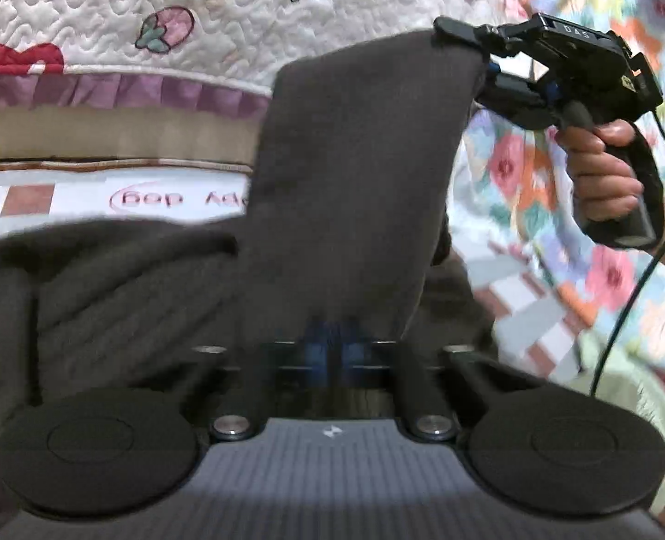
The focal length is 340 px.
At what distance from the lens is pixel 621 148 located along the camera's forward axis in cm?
17.8

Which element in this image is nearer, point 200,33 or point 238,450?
point 238,450

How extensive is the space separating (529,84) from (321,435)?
0.273 m

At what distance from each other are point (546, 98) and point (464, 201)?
22.10 inches

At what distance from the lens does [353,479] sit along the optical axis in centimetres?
5.1

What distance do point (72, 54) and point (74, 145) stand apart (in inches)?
5.31

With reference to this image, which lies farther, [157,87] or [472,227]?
[472,227]

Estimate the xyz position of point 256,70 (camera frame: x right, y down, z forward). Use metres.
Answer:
(-0.108, -0.282, 0.423)

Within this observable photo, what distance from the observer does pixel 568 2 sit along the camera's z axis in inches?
21.24

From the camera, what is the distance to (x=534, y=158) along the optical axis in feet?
2.304

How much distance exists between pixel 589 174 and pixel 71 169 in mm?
605

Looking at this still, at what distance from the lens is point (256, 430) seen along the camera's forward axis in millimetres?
63

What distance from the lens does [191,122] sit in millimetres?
434

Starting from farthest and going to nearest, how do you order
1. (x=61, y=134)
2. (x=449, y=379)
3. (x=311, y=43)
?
(x=311, y=43), (x=61, y=134), (x=449, y=379)

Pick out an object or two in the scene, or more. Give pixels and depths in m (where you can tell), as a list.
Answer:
- dark brown fleece garment (350, 180)
- floral cloth (534, 180): 0.716 m
- white mat (50, 199): 0.333 m

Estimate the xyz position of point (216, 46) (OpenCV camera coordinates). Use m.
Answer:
(-0.156, -0.295, 0.371)

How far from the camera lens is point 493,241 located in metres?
0.738

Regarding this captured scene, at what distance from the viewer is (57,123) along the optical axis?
12.74 inches
